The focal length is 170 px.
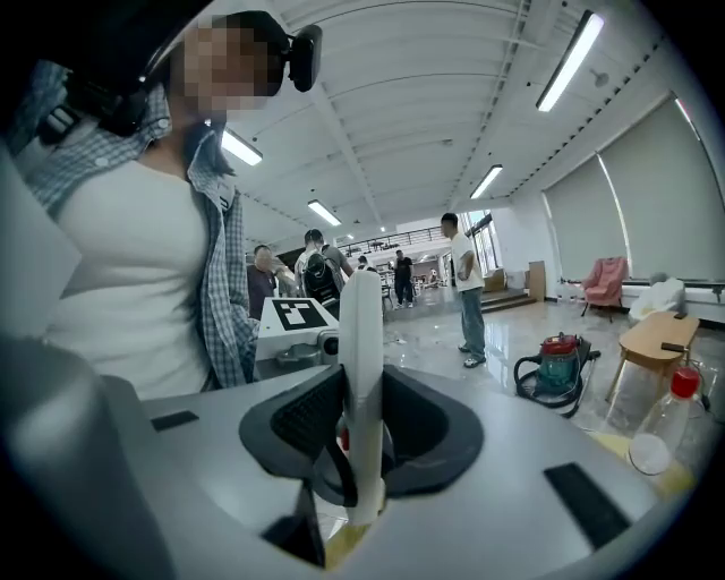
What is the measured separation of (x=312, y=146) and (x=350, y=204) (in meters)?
1.848

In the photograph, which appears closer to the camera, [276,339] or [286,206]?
[276,339]

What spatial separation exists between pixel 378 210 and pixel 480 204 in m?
2.759

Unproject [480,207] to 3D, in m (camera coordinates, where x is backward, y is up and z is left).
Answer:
(-3.845, 2.056, -3.195)

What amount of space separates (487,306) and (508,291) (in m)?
1.267

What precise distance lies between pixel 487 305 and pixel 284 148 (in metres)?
5.151

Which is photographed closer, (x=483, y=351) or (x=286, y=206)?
(x=483, y=351)

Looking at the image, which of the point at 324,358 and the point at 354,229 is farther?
the point at 354,229

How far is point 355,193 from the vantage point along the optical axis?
3.184 meters

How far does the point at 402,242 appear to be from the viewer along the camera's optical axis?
485.2 cm

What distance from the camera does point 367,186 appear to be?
279.3 centimetres

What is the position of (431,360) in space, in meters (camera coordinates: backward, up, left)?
(-2.137, -1.023, -0.950)

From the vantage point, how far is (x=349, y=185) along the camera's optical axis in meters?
2.893

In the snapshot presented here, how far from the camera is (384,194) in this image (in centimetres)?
342.0

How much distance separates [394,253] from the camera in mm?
4814

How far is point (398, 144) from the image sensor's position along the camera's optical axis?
2.001 m

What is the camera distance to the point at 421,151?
7.135 feet
